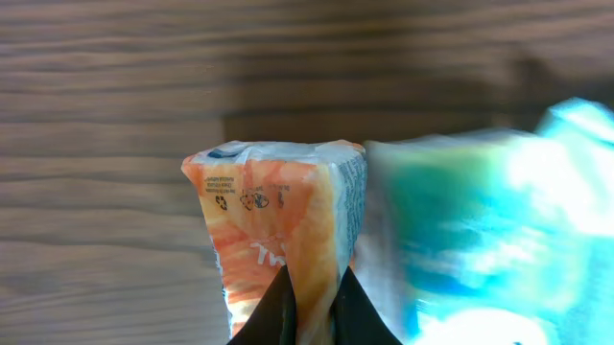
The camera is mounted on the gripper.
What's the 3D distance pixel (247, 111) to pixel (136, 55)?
Roughly 0.046 meters.
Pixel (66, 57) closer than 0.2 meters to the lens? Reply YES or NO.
YES.
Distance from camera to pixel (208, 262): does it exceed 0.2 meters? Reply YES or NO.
NO.
